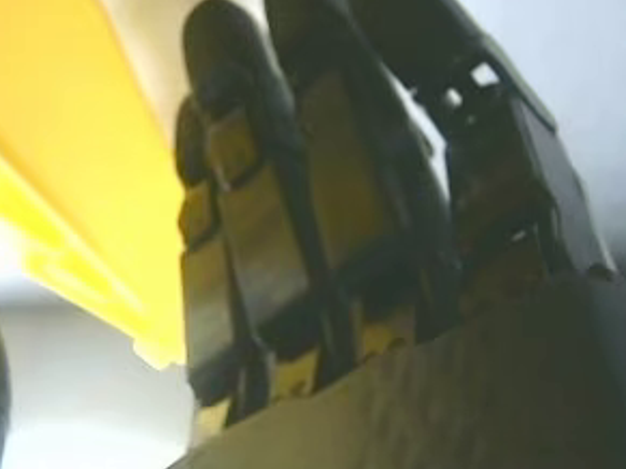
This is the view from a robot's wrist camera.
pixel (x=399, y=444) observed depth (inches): 3
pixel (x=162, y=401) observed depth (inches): 16
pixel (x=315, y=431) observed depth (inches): 3
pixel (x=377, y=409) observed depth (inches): 3
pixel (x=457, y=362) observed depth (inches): 3
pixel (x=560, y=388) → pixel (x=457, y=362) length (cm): 1
